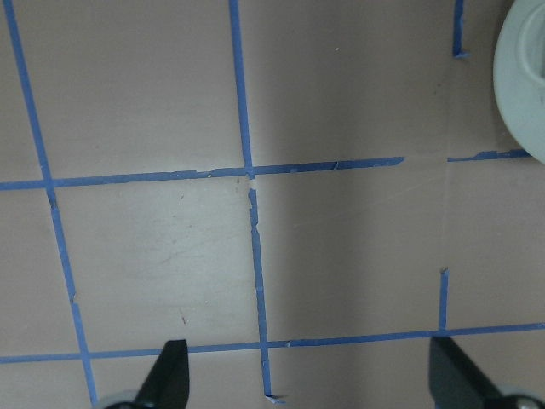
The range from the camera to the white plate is 17 inches.
